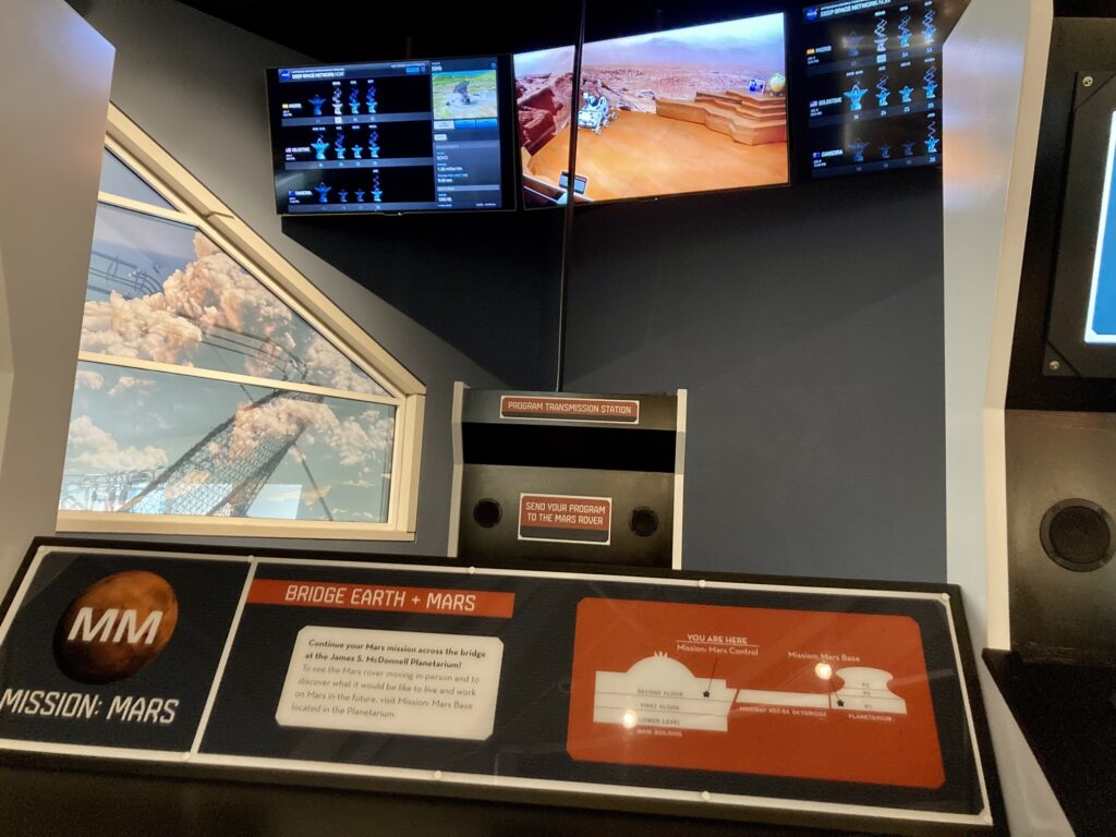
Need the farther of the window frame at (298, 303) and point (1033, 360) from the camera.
The window frame at (298, 303).

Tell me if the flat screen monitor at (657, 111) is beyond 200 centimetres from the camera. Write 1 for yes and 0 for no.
1

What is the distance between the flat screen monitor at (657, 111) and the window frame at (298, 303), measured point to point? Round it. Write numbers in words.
One hundred ninety-six centimetres.

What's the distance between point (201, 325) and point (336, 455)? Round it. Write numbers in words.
Ninety-one centimetres.

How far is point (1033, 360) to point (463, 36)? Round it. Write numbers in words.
Three hundred fifty-seven centimetres.

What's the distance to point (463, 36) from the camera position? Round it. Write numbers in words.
Four hundred forty-five centimetres.

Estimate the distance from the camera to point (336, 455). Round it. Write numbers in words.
Four hundred forty-six centimetres.

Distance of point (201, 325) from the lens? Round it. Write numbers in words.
Four hundred three centimetres.

